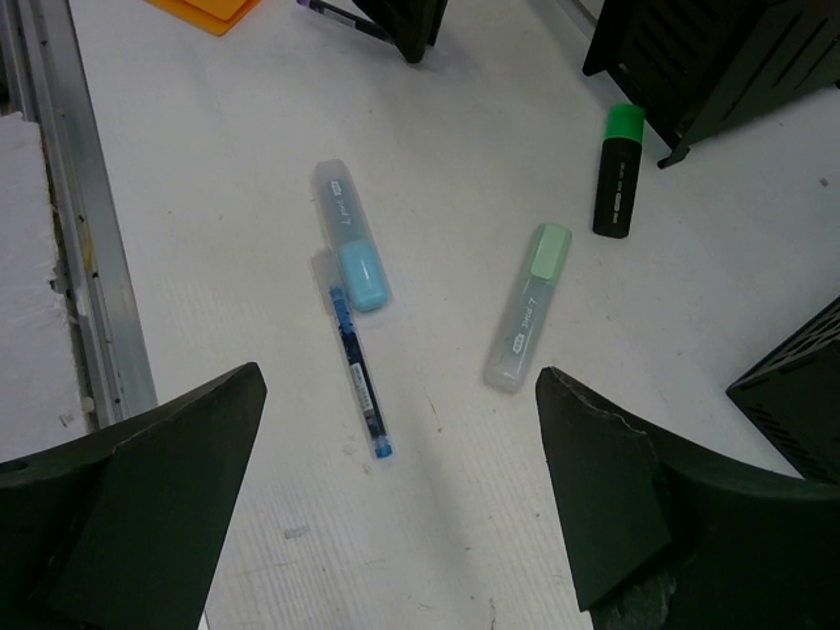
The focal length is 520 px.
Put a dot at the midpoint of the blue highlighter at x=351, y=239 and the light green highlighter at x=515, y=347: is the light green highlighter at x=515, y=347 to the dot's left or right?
right
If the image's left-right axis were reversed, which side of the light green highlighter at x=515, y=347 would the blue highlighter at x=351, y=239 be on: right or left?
right
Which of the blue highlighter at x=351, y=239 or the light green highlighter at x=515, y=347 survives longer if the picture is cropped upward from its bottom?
the blue highlighter
